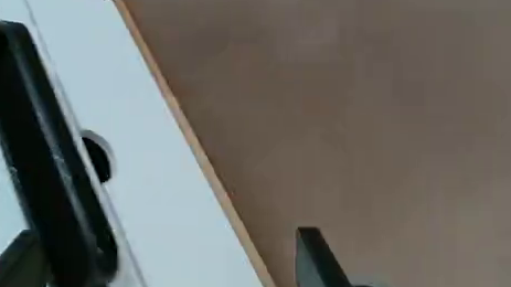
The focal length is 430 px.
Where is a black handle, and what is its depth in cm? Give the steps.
Pixel: (42, 169)
Edge pixels: (14, 188), (89, 162)
Apparent size = √((89 - 14)² + (188 - 162)²) = 79 px
Real size ≈ 4.2 cm
Depth = focal length · real size / apparent size = 430 · 4.2 / 79 = 22.9 cm
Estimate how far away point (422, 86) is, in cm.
26.1
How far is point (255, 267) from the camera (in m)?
0.315
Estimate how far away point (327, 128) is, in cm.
29.7
